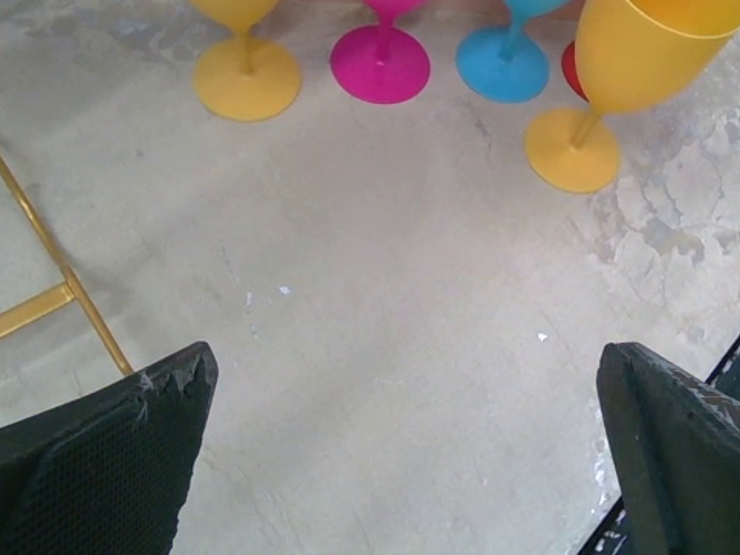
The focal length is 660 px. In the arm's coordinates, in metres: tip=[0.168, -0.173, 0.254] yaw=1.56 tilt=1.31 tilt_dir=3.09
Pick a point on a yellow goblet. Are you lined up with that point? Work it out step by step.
Yellow goblet: at (667, 5)
Spot straight below the gripper: (368, 492)
Offset right in the image: about 0.156 m
Offset up in the image: about 0.263 m
Image right, in the arm's axes = (cos(yaw), sin(yaw)) = (cos(1.56), sin(1.56)) = (0.011, 1.000)
Image up, in the arm's axes = (-sin(yaw), cos(yaw)) = (-1.000, 0.011)
Move = offset right * image right + offset up * image up = 0.156 * (0.011, 1.000) + 0.263 * (-1.000, 0.011) = (-0.261, 0.159) m
Target = tip + move = (0.168, -0.173) + (-0.261, 0.159) = (-0.093, -0.014) m
Length of the move = sqrt((-0.261)^2 + 0.159^2) = 0.306 m
Lined up (within 0.02 m)? 0.306 >= 0.02, so no
